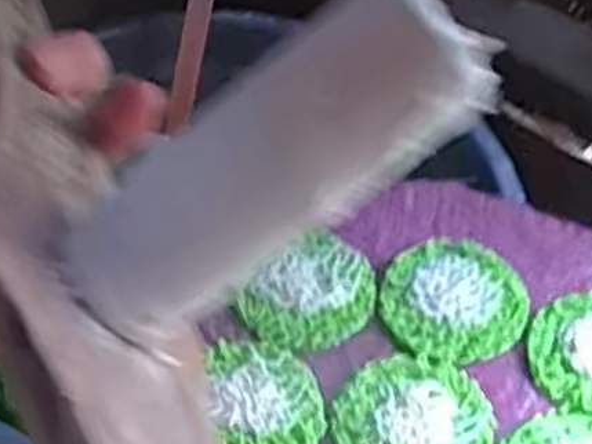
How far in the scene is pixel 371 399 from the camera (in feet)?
1.581

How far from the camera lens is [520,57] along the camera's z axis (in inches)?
34.48

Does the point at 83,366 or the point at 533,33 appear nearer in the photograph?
the point at 83,366

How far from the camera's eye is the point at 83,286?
183 mm

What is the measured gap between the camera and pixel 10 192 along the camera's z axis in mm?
188

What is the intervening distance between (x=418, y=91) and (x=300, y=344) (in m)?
0.346

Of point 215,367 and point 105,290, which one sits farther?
point 215,367

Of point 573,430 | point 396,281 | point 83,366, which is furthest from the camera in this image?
point 396,281

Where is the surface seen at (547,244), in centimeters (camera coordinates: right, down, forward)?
(14.6, 1.4, 56.6)

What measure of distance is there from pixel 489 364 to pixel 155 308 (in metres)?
0.352

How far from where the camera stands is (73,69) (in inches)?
10.01

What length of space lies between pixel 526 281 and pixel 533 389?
7.2 cm

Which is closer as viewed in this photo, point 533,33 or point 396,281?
point 396,281

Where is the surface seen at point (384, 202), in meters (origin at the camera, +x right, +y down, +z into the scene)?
(0.052, -0.011, 0.572)

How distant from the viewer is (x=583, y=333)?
1.696 feet

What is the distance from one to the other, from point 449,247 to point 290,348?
4.60 inches

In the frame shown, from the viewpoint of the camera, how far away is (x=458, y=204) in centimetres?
58.1

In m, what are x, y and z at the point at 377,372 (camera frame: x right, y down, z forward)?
(0.043, 0.080, 0.494)

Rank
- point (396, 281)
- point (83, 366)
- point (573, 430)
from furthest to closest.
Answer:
point (396, 281)
point (573, 430)
point (83, 366)

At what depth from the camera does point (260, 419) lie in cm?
46.6

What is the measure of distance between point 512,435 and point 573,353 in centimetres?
6.5

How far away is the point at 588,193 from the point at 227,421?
474mm

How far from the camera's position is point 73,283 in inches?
7.20
